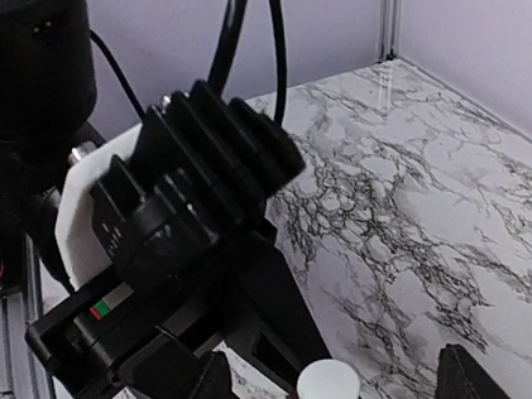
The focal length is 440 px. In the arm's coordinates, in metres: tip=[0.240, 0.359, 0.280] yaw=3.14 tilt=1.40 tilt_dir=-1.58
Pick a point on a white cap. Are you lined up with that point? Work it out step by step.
White cap: at (327, 381)
Spot straight below the gripper: (333, 378)
Offset right in the picture: about -0.002 m
Offset up in the picture: about -0.001 m
Picture right, in the arm's axes = (cos(yaw), sin(yaw)) = (cos(3.14), sin(3.14)) = (-1.000, 0.002)
Picture up, in the arm's axes = (-sin(yaw), cos(yaw)) = (-0.002, -1.000)
Move = offset right * picture right + offset up * picture up = -0.002 * (-1.000, 0.002) + (-0.001) * (-0.002, -1.000) = (0.002, 0.001) m
New position = tip + move = (0.240, 0.359) + (0.002, 0.001) = (0.242, 0.360) m
Distance to move = sqrt(0.002^2 + 0.001^2) = 0.002 m
Lined up (within 0.02 m)? 0.002 < 0.02, so yes
